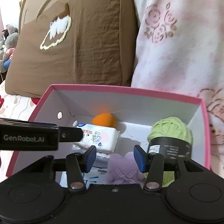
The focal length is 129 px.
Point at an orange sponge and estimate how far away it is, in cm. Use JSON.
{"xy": [104, 120], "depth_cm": 25.7}
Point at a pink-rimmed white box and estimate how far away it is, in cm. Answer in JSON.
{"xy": [125, 90], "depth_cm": 19.8}
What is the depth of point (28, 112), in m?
0.37
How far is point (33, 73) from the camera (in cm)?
33.1
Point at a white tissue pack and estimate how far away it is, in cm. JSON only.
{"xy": [100, 138], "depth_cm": 21.5}
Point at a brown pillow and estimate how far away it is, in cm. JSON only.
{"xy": [77, 45], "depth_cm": 22.4}
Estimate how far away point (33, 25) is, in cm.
34.1
